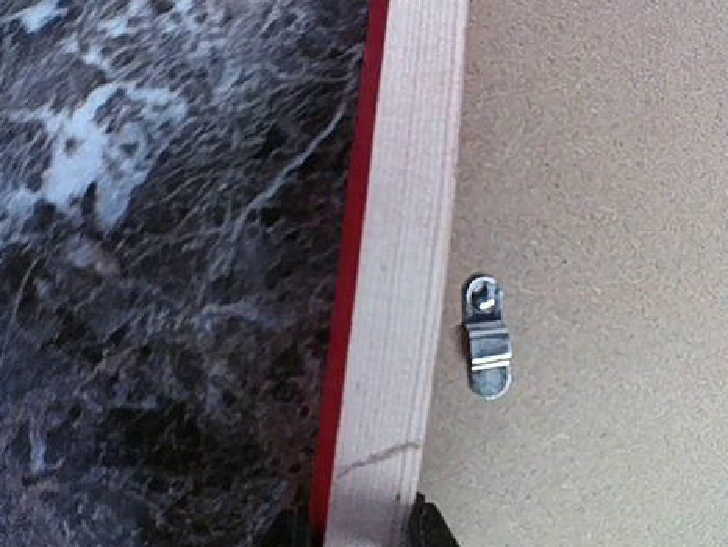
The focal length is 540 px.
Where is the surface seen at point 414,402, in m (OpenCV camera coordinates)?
(0.009, 0.023, 0.092)

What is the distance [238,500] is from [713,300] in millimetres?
128

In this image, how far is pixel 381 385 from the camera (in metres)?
0.091

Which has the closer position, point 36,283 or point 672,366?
point 36,283

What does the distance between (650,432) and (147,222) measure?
12.9 cm

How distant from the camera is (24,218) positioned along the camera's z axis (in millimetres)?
92

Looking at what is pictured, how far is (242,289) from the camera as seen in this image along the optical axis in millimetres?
102

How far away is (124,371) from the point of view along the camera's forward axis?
0.097 m

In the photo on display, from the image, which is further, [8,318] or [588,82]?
[588,82]

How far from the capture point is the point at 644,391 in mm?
120

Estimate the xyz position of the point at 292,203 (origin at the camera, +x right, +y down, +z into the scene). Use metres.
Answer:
(-0.014, -0.013, 0.103)

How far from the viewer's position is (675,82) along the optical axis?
4.76 inches

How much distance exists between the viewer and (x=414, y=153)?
0.094 meters

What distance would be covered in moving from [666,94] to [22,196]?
0.506ft

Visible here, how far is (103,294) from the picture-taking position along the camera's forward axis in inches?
3.78

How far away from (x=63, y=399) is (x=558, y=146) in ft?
0.391

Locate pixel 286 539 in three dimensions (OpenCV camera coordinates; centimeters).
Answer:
(-1.2, 4.3, 7.9)

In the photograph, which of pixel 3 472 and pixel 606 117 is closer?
pixel 3 472

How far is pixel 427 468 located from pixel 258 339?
45 mm

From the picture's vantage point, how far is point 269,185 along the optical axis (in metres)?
0.102

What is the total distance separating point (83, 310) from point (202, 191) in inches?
1.32
